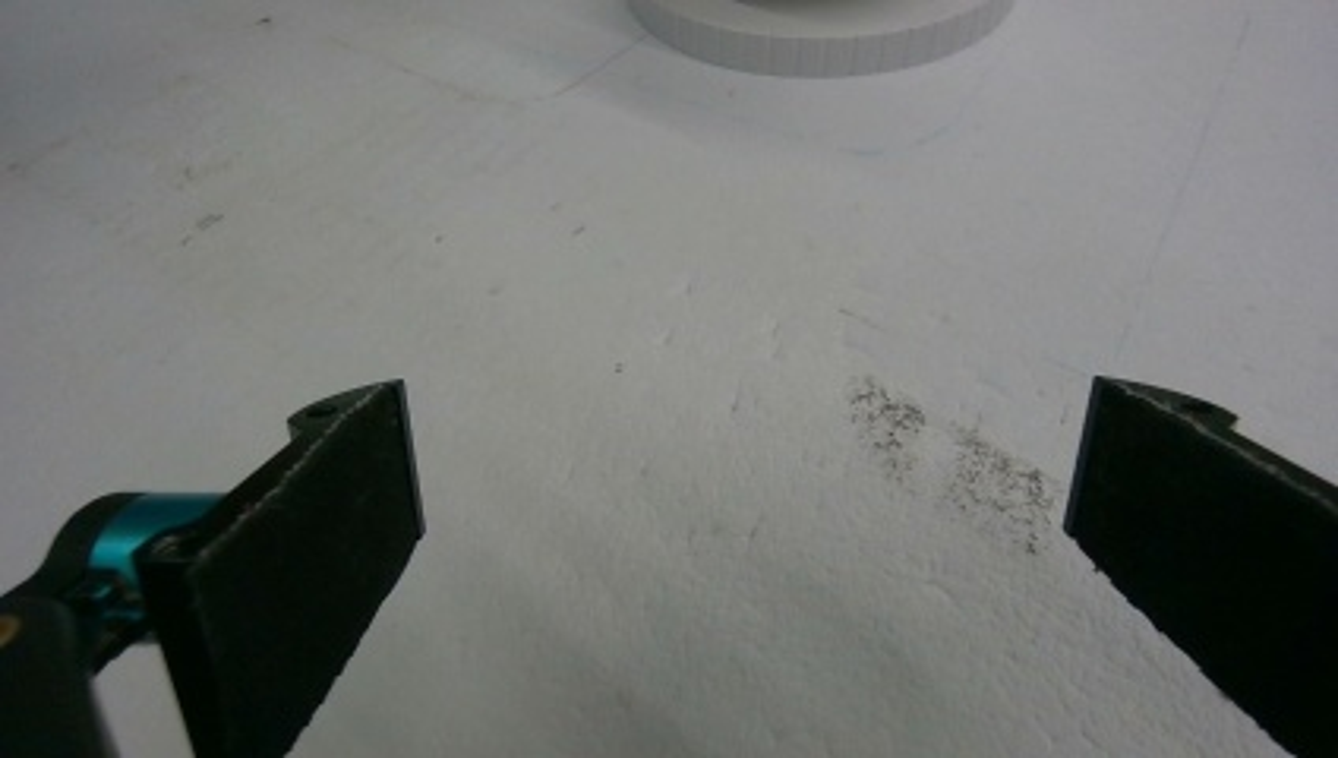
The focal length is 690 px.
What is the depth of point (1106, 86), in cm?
23.9
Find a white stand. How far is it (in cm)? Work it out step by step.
Position in the image: (784, 39)
Edges: (661, 39), (976, 39)
Apparent size = 976 - 661 = 315 px
Real size ≈ 12.1 cm
Depth = focal length * real size / apparent size = 690 * 12.1 / 315 = 26.5 cm
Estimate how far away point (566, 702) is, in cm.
13.1
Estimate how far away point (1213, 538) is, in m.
0.073
